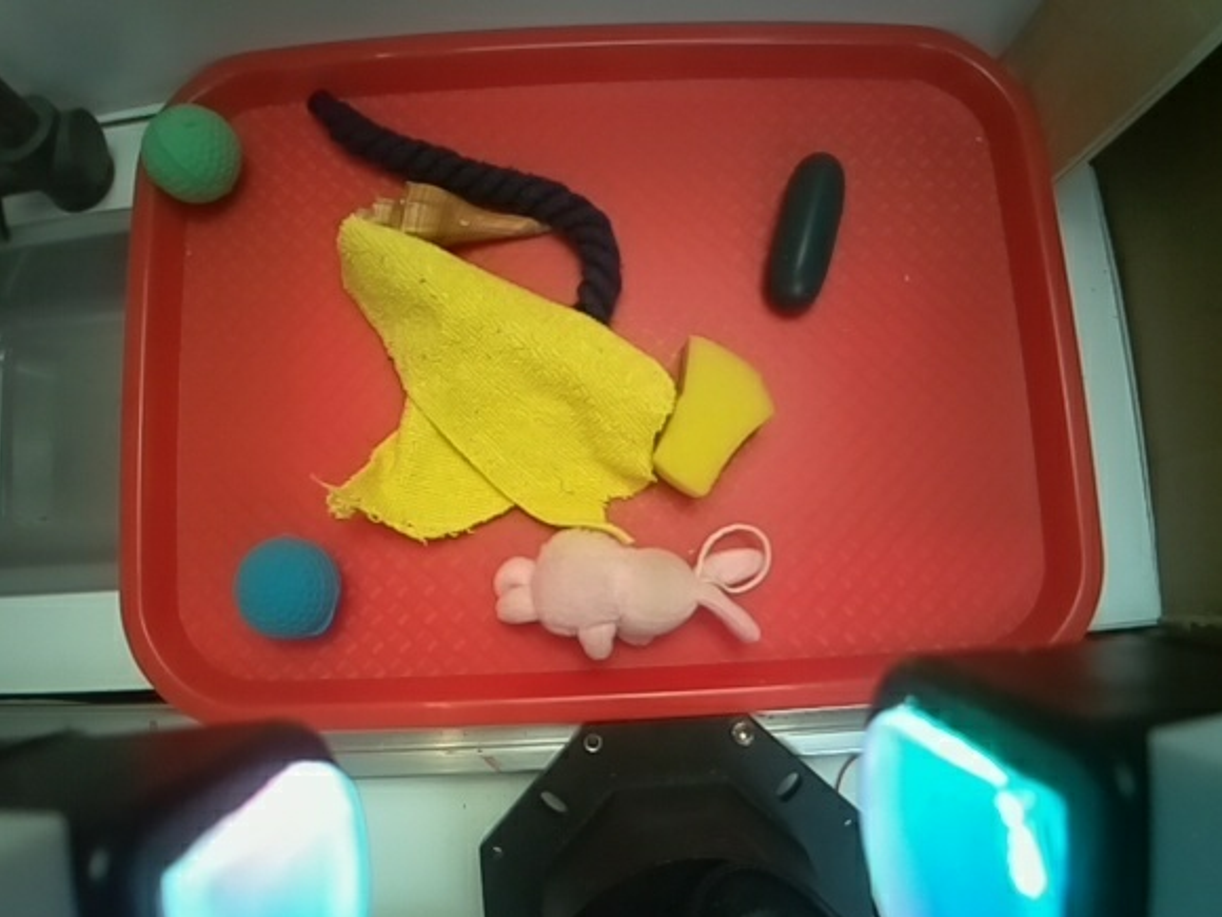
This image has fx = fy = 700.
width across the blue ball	3.9 centimeters
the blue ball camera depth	26.1 centimeters
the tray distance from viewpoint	29.2 centimeters
